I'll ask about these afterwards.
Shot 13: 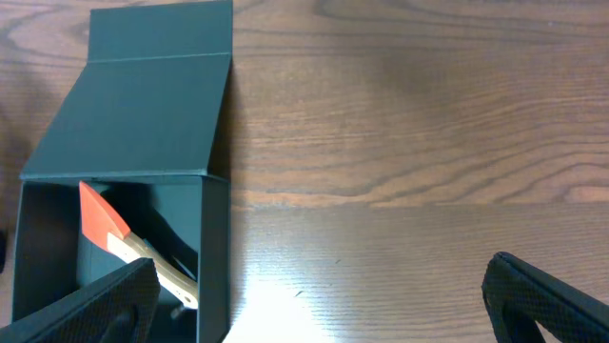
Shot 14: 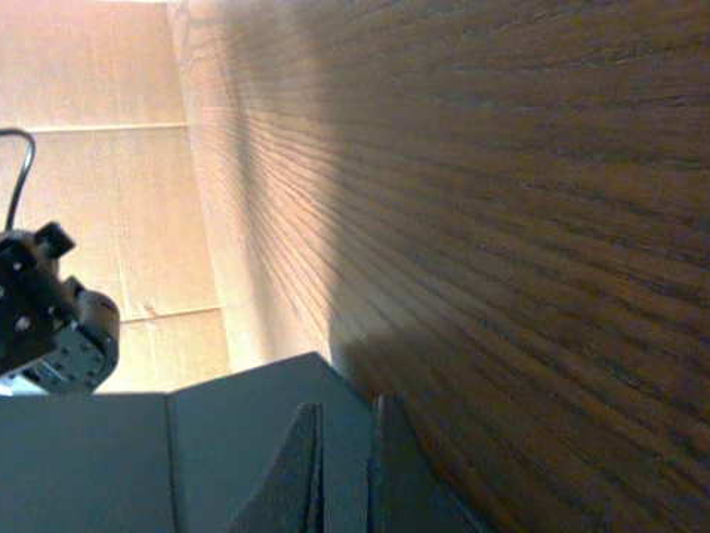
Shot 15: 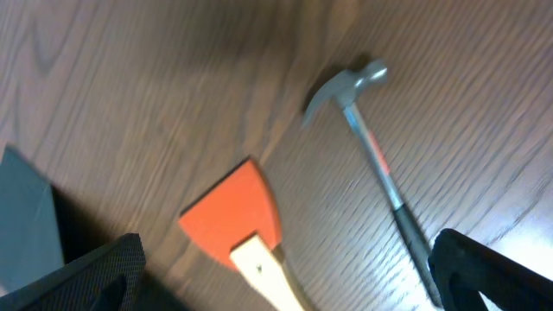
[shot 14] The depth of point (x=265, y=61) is 268 millimeters.
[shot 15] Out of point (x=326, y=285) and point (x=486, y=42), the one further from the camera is point (x=326, y=285).
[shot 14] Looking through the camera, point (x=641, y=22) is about 74 millimeters away.
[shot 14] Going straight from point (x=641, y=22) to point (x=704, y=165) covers 23 millimeters.
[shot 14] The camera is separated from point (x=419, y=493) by 64 millimeters.
